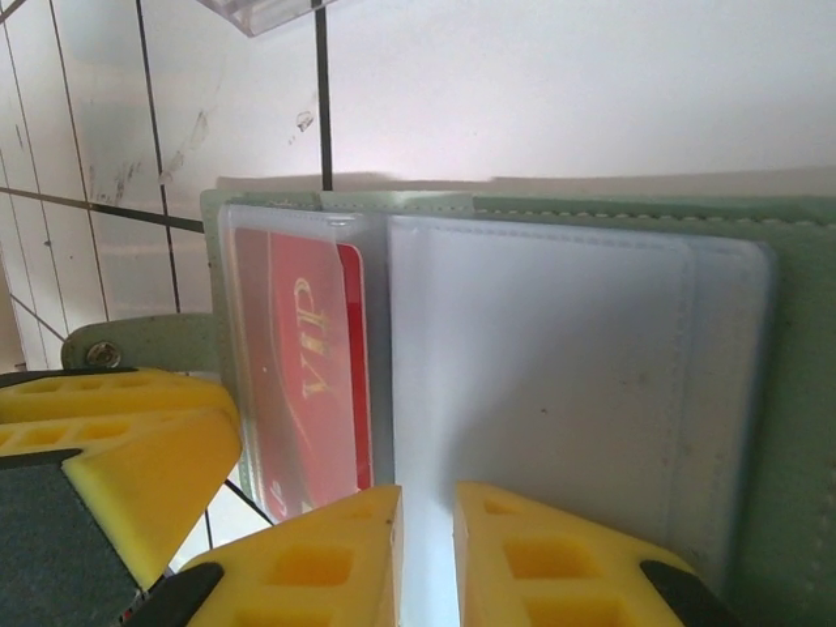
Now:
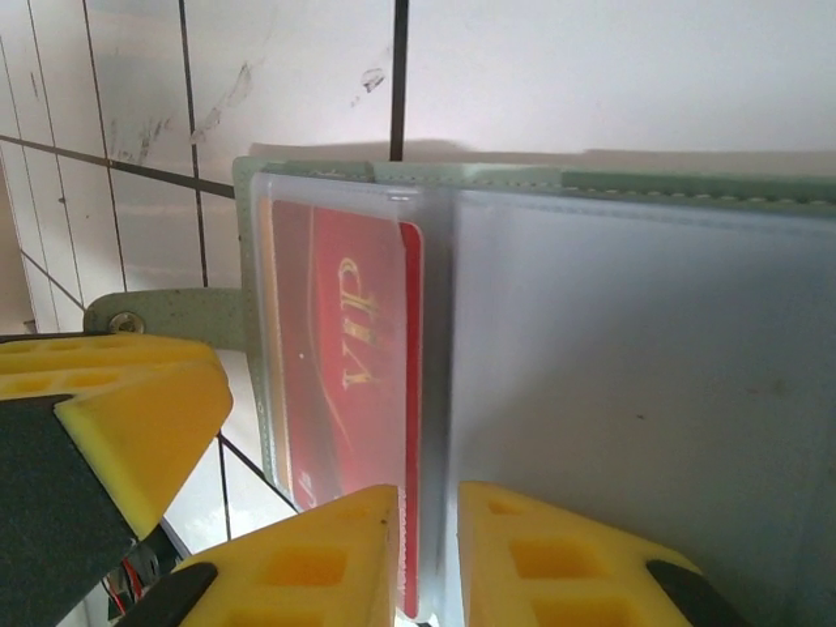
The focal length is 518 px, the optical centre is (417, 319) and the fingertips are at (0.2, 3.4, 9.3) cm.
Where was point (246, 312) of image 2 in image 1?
[218, 334]
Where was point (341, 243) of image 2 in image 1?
[295, 265]
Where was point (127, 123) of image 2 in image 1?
[103, 168]
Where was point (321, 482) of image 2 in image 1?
[290, 489]
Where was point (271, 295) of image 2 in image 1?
[237, 316]
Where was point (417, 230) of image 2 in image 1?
[356, 251]
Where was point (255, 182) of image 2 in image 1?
[221, 212]
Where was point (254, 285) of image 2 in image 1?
[224, 307]
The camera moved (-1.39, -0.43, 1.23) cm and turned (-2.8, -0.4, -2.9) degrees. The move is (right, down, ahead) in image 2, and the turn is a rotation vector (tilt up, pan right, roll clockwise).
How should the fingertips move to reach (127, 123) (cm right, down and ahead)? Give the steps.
Match in image 1: (103, 168)
Lens distortion: small, but there's too little parallax to triangulate reliably
Estimated depth ≈ 21.2 cm
Right of the camera ≈ -12.0 cm
Down from the camera ≈ -8.1 cm
Offset = (right, down, depth) − fingertips = (-12.0, -8.1, 21.2) − (0.2, 3.4, 9.3) = (-12.2, -11.5, 11.9) cm
Is that point where the fingertips would close? no
